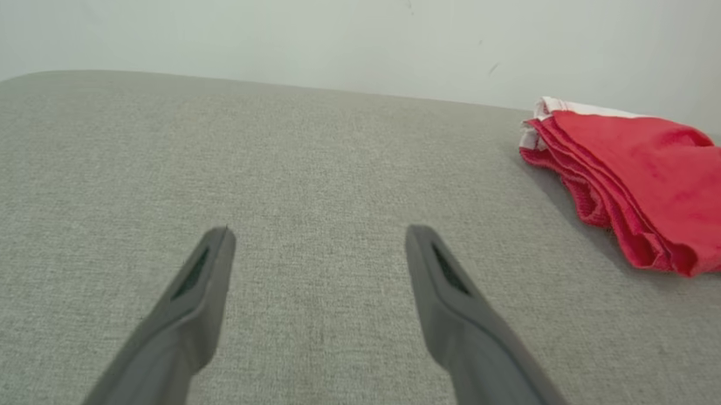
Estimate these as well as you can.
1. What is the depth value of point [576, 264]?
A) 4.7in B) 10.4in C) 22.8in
B) 10.4in
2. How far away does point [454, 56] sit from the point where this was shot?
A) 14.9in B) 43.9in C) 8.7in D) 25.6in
D) 25.6in
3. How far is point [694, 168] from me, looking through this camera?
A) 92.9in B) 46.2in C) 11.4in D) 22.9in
C) 11.4in
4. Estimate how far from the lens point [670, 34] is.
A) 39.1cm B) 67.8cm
B) 67.8cm
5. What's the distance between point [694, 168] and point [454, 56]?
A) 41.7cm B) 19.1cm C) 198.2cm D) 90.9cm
A) 41.7cm
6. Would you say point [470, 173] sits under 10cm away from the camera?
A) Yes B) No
B) No
